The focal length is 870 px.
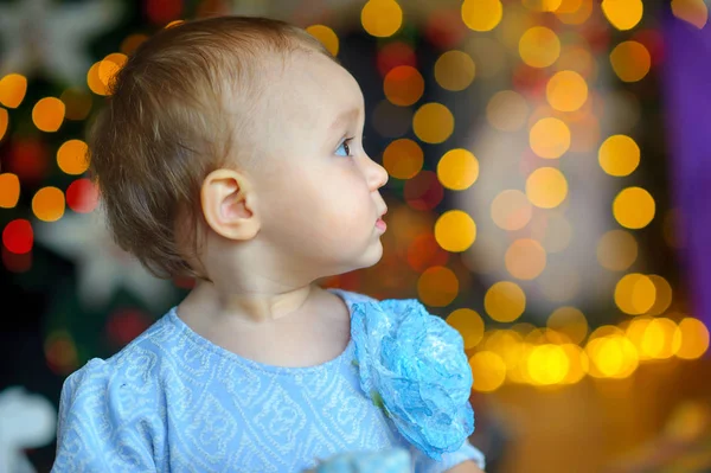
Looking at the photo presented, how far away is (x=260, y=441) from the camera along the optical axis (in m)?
0.92

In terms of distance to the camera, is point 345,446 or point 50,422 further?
point 50,422

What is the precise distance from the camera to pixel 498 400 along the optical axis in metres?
2.64

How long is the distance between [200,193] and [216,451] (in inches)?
10.8

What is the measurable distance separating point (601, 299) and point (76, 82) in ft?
6.27

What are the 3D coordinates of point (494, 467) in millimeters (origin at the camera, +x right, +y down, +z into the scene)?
(354, 587, 2209)

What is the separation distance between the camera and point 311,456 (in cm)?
92

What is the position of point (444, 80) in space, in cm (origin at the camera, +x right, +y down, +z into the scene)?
(31, -54, 298)

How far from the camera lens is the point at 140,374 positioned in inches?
38.3

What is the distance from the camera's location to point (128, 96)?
0.99m

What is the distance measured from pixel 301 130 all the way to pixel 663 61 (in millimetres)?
2314

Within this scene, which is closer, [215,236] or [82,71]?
[215,236]

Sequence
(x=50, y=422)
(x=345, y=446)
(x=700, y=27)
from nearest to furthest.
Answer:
1. (x=345, y=446)
2. (x=50, y=422)
3. (x=700, y=27)

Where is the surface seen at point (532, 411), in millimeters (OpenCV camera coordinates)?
(522, 517, 2564)

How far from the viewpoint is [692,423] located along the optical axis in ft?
7.80

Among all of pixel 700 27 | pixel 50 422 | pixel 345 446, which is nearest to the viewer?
pixel 345 446

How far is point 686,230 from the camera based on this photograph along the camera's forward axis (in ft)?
9.28

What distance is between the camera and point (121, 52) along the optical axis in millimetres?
2814

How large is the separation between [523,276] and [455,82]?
0.71 m

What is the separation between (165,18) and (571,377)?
1757 millimetres

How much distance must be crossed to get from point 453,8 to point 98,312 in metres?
1.54

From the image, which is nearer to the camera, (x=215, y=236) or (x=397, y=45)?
(x=215, y=236)

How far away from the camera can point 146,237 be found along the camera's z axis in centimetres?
102
